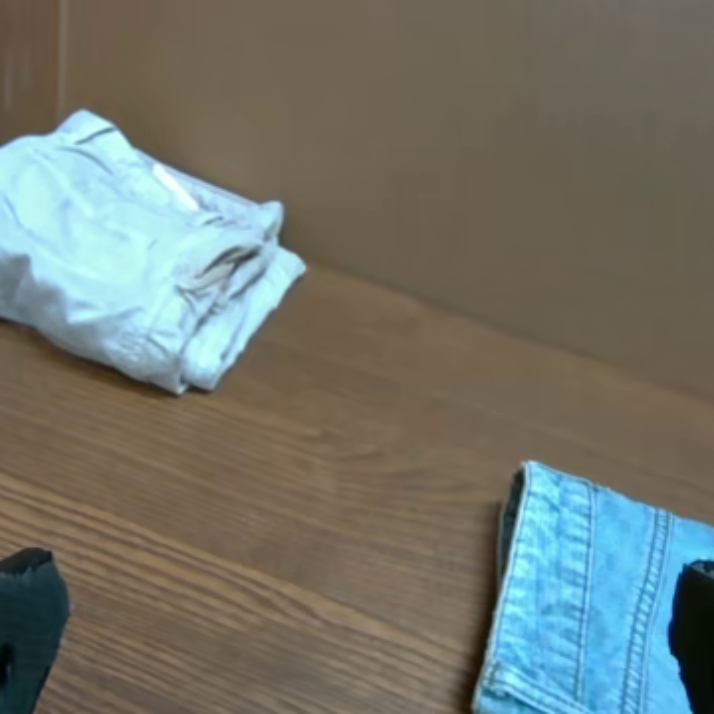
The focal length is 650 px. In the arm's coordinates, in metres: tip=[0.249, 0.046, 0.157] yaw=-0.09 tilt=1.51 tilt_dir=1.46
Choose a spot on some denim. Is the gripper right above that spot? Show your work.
Denim: pixel (595, 552)
Going straight down, the gripper lands: below the picture
Offset right in the picture ≈ 0.156 m
Offset up in the picture ≈ 0.169 m
Picture right, in the arm's axes = (cos(yaw), sin(yaw)) = (cos(-0.09), sin(-0.09)) = (0.996, -0.090)
Picture up, in the arm's axes = (-sin(yaw), cos(yaw)) = (0.090, 0.996)
Move = offset right * picture right + offset up * picture up = 0.156 * (0.996, -0.090) + 0.169 * (0.090, 0.996) = (0.171, 0.154) m
Target = tip + move = (0.249, 0.046) + (0.171, 0.154) = (0.420, 0.200) m
Distance to move = sqrt(0.171^2 + 0.154^2) = 0.230 m
Lined up (within 0.02 m)? 0.230 >= 0.02, so no
